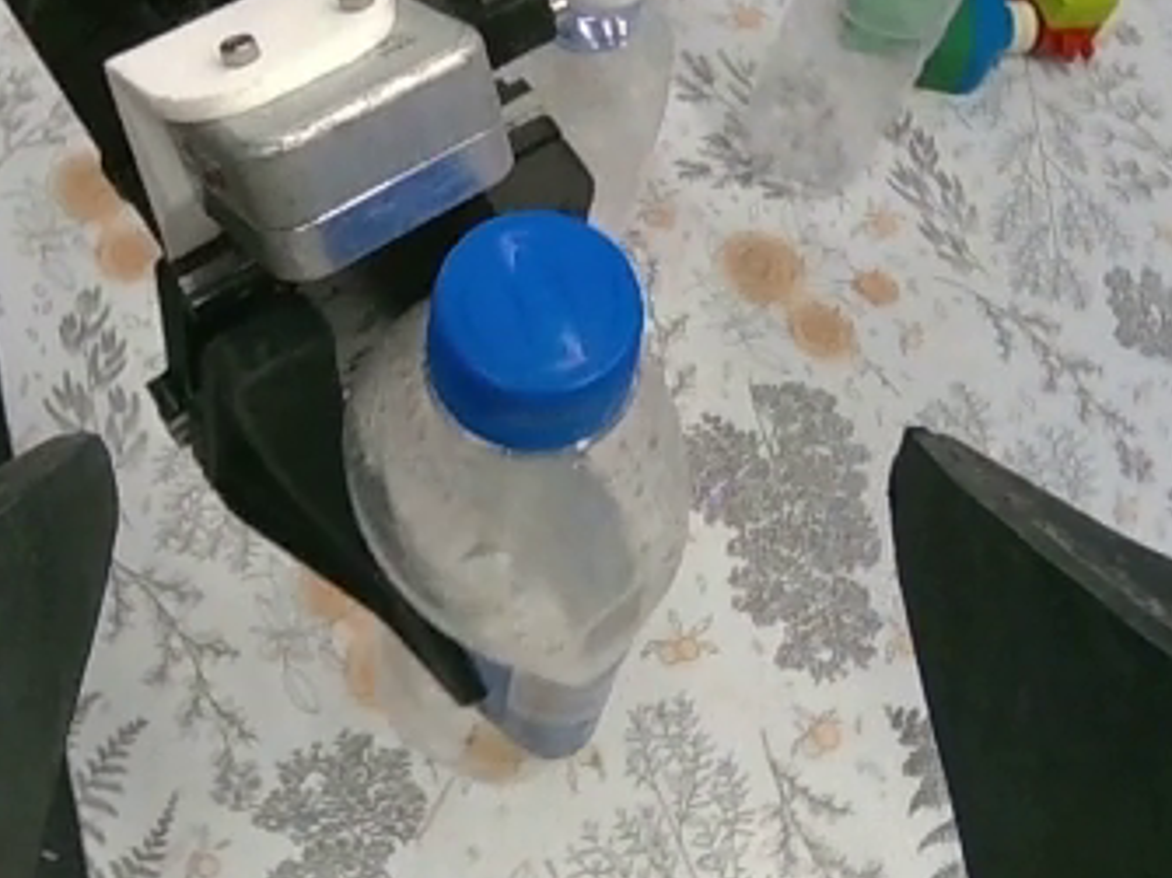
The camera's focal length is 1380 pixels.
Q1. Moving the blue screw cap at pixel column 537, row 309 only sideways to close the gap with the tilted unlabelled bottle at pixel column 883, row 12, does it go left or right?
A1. right

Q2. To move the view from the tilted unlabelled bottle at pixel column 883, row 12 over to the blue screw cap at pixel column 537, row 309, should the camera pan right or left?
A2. left

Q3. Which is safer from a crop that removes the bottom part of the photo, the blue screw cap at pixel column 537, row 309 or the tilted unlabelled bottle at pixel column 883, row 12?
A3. the tilted unlabelled bottle

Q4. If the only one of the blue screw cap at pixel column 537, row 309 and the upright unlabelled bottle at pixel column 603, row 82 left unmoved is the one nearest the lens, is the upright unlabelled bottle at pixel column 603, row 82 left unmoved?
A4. no

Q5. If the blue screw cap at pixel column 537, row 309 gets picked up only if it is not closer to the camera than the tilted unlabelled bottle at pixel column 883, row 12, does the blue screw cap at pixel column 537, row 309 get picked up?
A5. no

